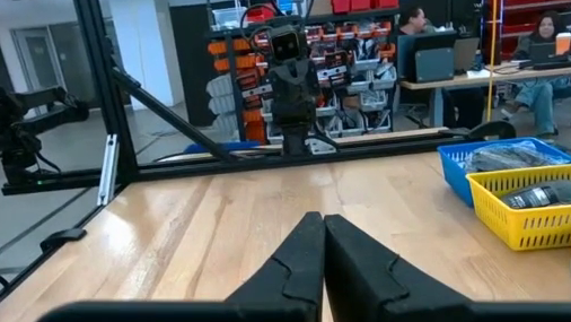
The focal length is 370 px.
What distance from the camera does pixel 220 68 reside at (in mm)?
2880

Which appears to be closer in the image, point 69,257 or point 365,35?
point 69,257

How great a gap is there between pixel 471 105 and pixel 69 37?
4.028m

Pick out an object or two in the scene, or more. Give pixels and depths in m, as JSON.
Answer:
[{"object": "yellow bin", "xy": [536, 201], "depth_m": 0.418}]

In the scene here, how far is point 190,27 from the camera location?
3.456m

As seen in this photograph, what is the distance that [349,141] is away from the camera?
825mm

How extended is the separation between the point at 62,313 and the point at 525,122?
3.886 metres

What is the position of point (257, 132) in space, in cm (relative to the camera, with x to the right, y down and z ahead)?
(-20.5, -20.8, 272.6)

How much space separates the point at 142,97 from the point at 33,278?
0.406m

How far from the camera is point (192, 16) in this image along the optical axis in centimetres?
345.8

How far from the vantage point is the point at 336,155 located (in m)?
0.767

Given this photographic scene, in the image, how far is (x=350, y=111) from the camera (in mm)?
2334

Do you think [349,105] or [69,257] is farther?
[349,105]

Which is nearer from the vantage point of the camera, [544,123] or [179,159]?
[179,159]

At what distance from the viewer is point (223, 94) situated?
2.815m

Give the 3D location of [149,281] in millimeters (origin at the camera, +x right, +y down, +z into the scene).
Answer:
(-155, 138, 417)

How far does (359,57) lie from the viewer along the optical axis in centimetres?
229.2

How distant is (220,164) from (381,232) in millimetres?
413
